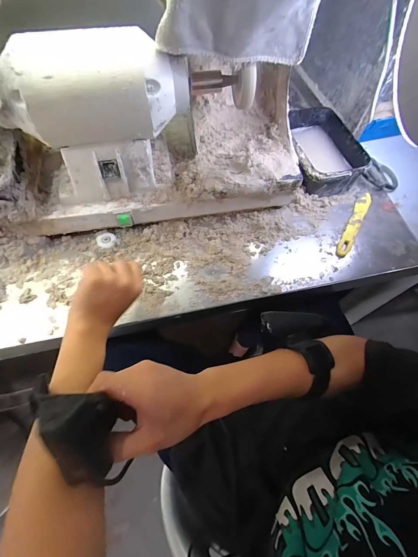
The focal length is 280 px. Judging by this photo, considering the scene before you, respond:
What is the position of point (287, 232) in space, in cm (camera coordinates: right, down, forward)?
(14.7, -8.6, 53.0)

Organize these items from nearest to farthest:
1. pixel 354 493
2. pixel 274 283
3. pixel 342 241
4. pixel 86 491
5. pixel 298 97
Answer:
pixel 86 491
pixel 354 493
pixel 274 283
pixel 342 241
pixel 298 97

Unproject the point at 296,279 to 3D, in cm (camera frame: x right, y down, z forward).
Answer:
(15.2, 0.2, 49.0)

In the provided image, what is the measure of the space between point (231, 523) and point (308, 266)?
399 mm

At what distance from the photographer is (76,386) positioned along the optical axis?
0.29m

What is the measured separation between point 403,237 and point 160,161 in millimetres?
479

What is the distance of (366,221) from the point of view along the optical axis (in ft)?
1.81

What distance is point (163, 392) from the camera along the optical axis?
0.25 meters

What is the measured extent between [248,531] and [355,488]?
0.562ft

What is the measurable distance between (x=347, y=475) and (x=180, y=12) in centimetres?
52.0

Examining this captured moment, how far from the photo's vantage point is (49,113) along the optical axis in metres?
0.36

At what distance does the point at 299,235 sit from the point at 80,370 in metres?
0.42

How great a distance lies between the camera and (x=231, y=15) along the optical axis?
12.92 inches

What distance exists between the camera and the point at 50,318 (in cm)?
44.8

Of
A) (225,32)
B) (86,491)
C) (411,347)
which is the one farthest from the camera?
(411,347)

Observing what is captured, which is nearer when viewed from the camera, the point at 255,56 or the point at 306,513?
the point at 306,513

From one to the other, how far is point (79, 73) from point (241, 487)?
0.56 metres

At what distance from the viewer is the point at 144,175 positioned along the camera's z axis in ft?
1.48

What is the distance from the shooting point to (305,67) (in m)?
0.74

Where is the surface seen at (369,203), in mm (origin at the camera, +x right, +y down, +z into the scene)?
(323, -150, 570)

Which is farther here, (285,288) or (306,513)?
(285,288)

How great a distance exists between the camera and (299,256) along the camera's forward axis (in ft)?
1.68

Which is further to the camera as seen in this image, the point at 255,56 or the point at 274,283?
the point at 274,283
